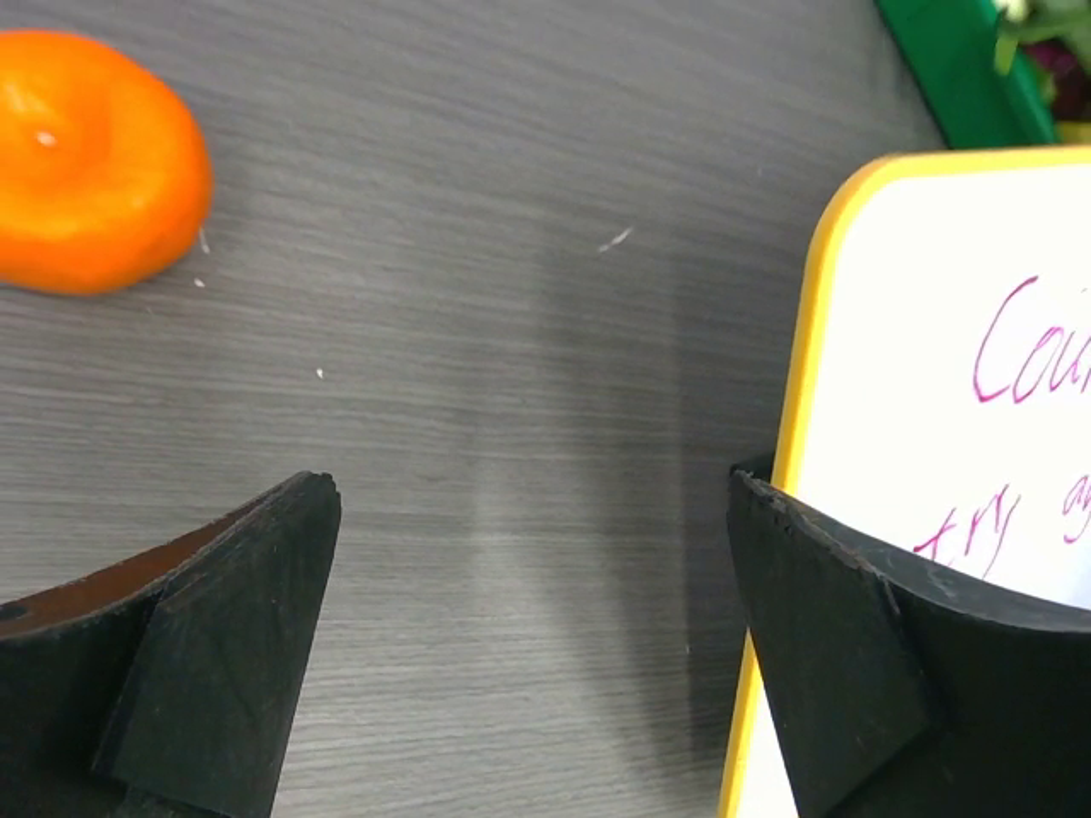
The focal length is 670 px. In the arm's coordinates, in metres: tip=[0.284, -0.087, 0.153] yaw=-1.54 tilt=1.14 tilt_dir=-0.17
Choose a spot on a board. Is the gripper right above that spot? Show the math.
Board: pixel (938, 416)
Going straight down, the gripper lands at: (401, 524)
Offset right in the image: about 0.148 m
Offset up in the image: about 0.031 m
Image right, in the arm's axes = (cos(yaw), sin(yaw)) = (cos(-1.54), sin(-1.54)) = (0.031, -1.000)
Image up, in the arm's axes = (-sin(yaw), cos(yaw)) = (1.000, 0.031)
Move = offset right * image right + offset up * image up = 0.148 * (0.031, -1.000) + 0.031 * (1.000, 0.031) = (0.036, -0.147) m
Target = tip + move = (0.284, -0.087) + (0.036, -0.147) = (0.320, -0.234) m
Length of the move = sqrt(0.036^2 + (-0.147)^2) = 0.151 m
Lined up (within 0.02 m)? 0.151 >= 0.02, so no
